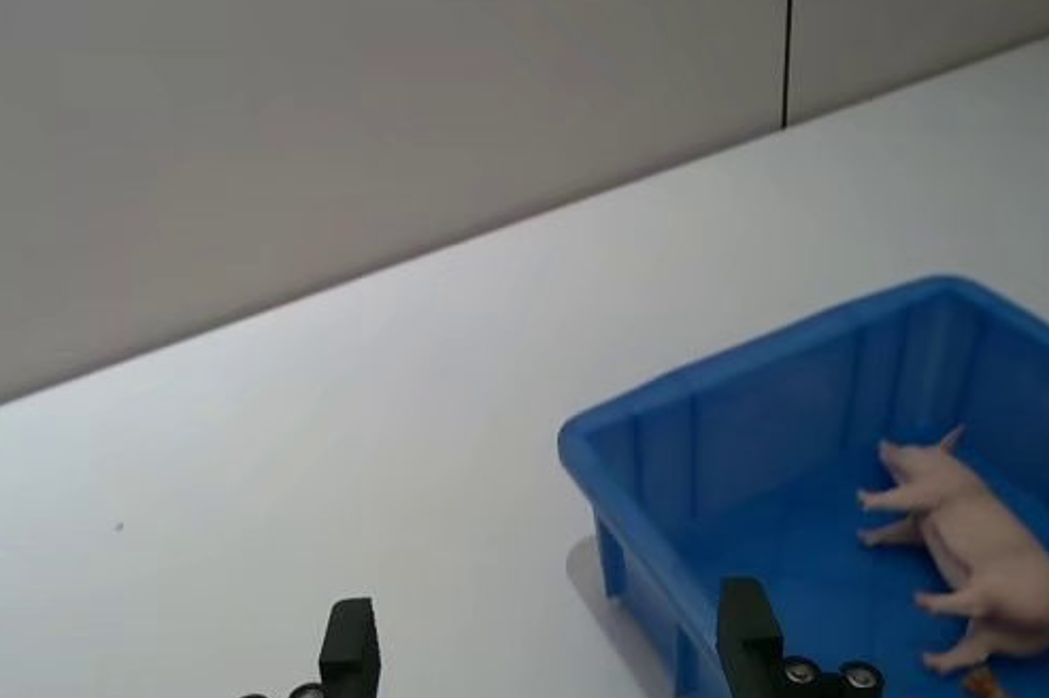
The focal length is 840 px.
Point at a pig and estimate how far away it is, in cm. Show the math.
Pixel: (967, 550)
Opposite edges: (904, 445), (1014, 656)
Span in the image = sqrt((1014 - 904)^2 + (656 - 445)^2) = 238 px
True span: about 8.0 cm
Depth = focal length * true span / span in the image = 840 * 8.0 / 238 = 28.2 cm
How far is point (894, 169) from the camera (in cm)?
54.7
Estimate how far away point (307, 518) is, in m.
0.35
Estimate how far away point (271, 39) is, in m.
0.43
